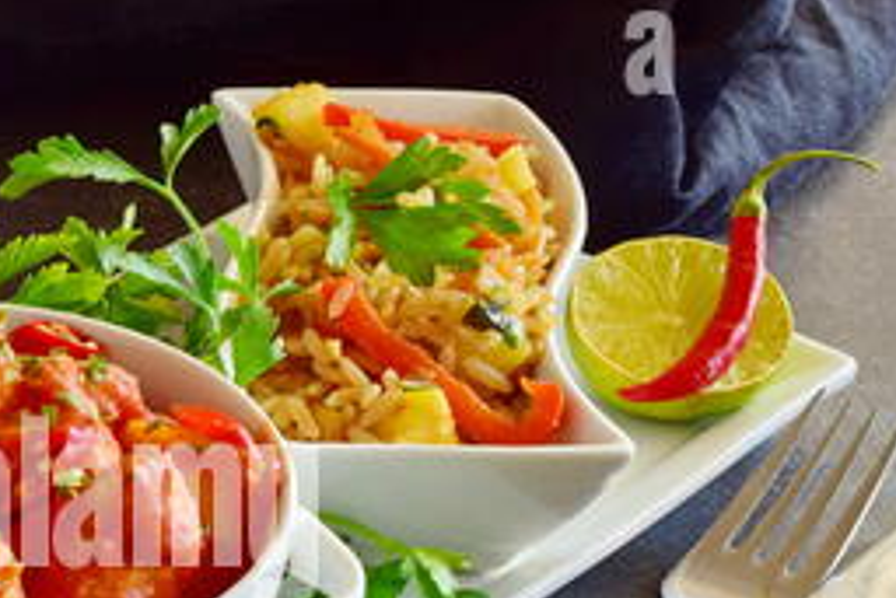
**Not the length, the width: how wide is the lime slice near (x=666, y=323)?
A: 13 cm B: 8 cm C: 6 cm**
C

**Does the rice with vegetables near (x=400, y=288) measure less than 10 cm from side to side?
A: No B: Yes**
B

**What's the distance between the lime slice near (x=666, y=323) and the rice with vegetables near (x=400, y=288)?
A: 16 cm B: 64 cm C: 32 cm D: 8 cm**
D

